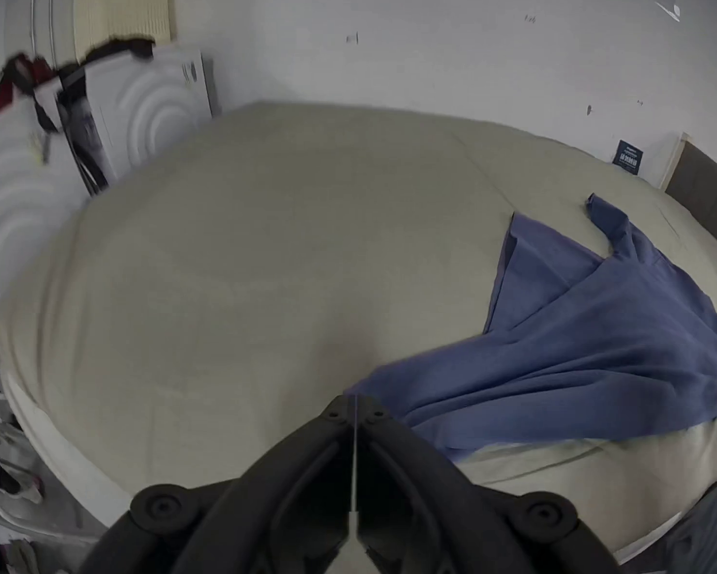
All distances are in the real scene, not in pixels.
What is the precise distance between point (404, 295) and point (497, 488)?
0.590 ft

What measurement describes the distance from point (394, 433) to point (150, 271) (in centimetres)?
32.7

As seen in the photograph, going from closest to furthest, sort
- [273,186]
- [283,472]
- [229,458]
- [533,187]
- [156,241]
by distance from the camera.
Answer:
[283,472]
[229,458]
[156,241]
[273,186]
[533,187]

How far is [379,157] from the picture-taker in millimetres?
464

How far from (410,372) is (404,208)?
225 mm

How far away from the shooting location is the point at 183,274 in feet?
0.867

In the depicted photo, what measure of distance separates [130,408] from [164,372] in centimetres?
4.7

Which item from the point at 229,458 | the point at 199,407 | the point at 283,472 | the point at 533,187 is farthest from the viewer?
the point at 533,187

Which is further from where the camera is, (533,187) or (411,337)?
(533,187)

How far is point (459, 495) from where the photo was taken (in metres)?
0.051

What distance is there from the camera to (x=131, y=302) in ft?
0.774

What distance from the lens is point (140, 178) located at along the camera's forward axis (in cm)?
44.9

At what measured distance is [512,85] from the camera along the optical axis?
0.737 m

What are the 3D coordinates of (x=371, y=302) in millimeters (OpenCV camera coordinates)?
(11, 13, 245)

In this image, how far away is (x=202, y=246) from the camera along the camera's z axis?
0.294 metres

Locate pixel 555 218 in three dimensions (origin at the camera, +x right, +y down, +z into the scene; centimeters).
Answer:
(31.8, -10.9, 36.2)

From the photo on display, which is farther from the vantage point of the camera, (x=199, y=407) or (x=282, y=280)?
(x=282, y=280)

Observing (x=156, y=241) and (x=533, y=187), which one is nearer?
(x=156, y=241)

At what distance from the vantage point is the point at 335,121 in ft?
2.100

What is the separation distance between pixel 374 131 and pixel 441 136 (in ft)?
0.548

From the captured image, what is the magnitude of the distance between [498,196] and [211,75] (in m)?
1.270

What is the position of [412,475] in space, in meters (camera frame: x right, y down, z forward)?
(0.014, 0.050, 0.061)

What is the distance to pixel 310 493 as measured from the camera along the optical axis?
64 millimetres
